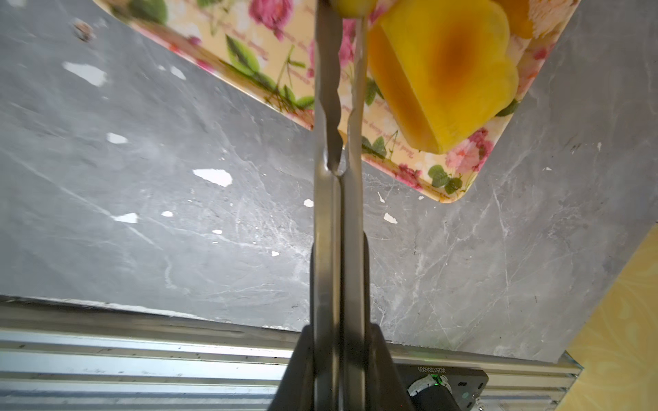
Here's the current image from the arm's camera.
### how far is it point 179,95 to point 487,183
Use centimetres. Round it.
about 29 centimetres

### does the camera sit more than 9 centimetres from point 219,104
yes

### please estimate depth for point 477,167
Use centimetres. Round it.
about 22 centimetres

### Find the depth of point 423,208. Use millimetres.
about 234 millimetres

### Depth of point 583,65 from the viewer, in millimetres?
about 232 millimetres

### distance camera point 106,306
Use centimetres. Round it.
about 19 centimetres

